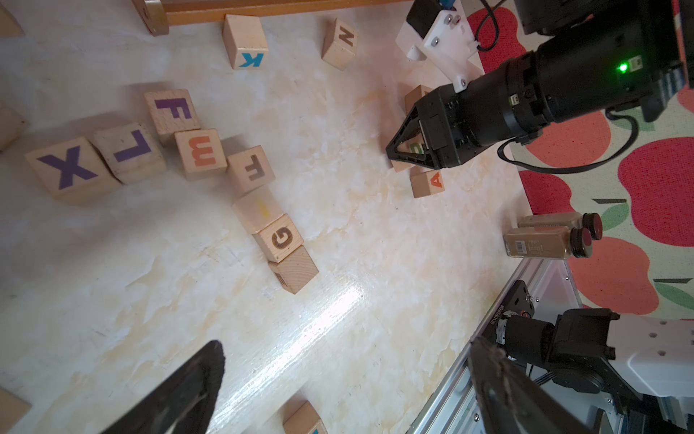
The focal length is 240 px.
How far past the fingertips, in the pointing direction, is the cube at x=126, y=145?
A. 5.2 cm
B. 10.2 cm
B
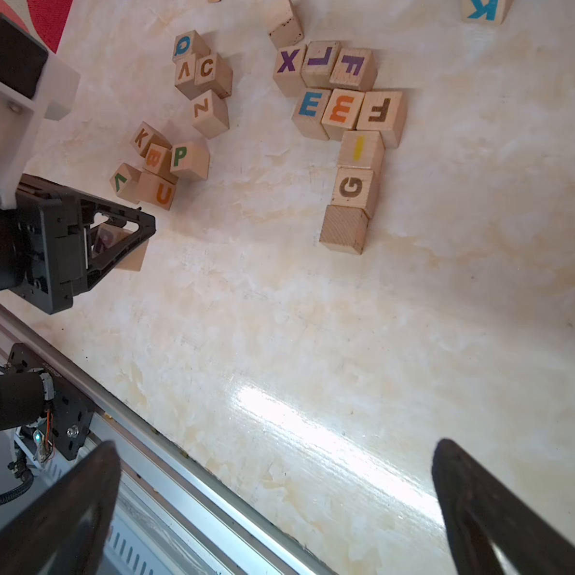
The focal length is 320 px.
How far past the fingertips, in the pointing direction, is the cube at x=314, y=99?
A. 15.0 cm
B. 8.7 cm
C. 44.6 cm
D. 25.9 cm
D
